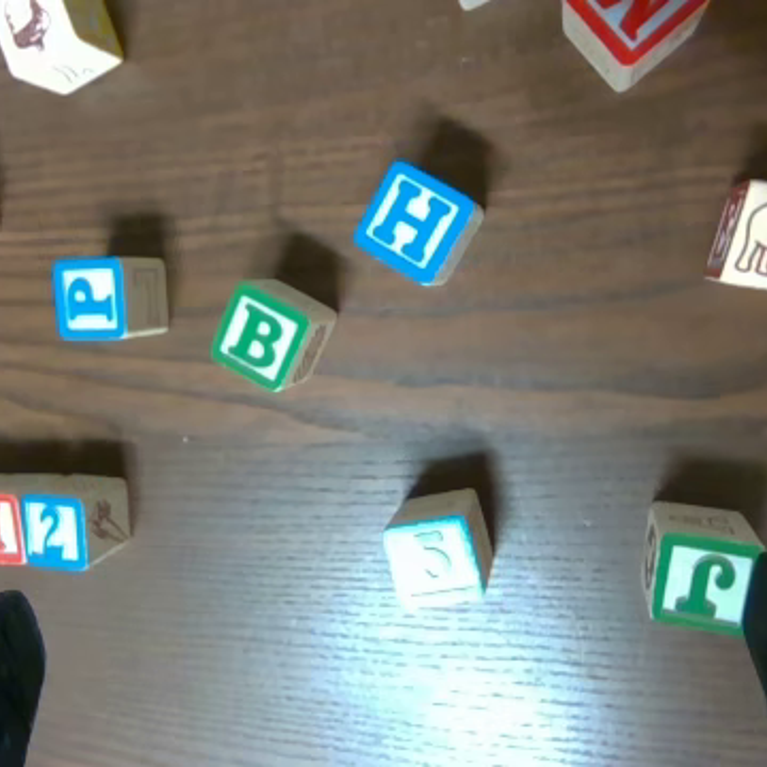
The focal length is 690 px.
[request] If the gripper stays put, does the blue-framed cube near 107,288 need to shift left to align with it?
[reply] no
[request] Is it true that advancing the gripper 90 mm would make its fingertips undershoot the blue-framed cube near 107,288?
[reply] yes
